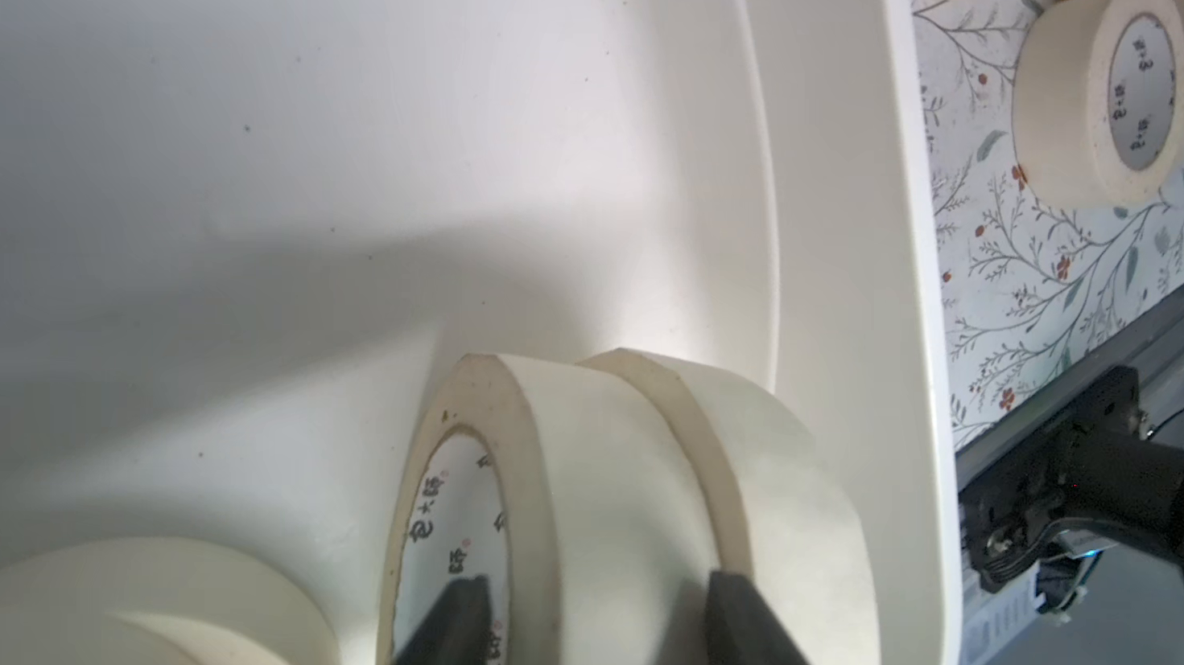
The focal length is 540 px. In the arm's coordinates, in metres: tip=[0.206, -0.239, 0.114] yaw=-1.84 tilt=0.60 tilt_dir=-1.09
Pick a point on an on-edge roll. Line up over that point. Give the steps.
On-edge roll: at (567, 511)
Where the gripper would land: (590, 603)
Offset right in the picture ≈ -0.008 m
Offset up in the picture ≈ 0.021 m
Picture right, in the arm's axes = (cos(yaw), sin(yaw)) = (cos(-1.84), sin(-1.84)) = (-0.266, -0.964)
Picture up, in the arm's axes = (-sin(yaw), cos(yaw)) = (0.964, -0.266)
Move = offset right * picture right + offset up * picture up = -0.008 * (-0.266, -0.964) + 0.021 * (0.964, -0.266) = (0.022, 0.002) m
Target = tip + move = (0.206, -0.239) + (0.022, 0.002) = (0.228, -0.237) m
Distance to move = sqrt(0.022^2 + 0.002^2) = 0.022 m
Lined up already (within 0.02 m)? 0.022 >= 0.02, so no
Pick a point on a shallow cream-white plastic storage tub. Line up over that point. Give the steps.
Shallow cream-white plastic storage tub: at (287, 108)
Where the gripper would land: (590, 603)
Offset right in the picture ≈ -0.047 m
Offset up in the picture ≈ 0.096 m
Picture right, in the arm's axes = (cos(yaw), sin(yaw)) = (cos(-1.84), sin(-1.84)) = (-0.266, -0.964)
Picture up, in the arm's axes = (-sin(yaw), cos(yaw)) = (0.964, -0.266)
Move = offset right * picture right + offset up * picture up = -0.047 * (-0.266, -0.964) + 0.096 * (0.964, -0.266) = (0.105, 0.020) m
Target = tip + move = (0.206, -0.239) + (0.105, 0.020) = (0.311, -0.219) m
Distance to move = sqrt(0.105^2 + 0.020^2) = 0.107 m
Lined up already (within 0.02 m)? 0.107 >= 0.02, so no
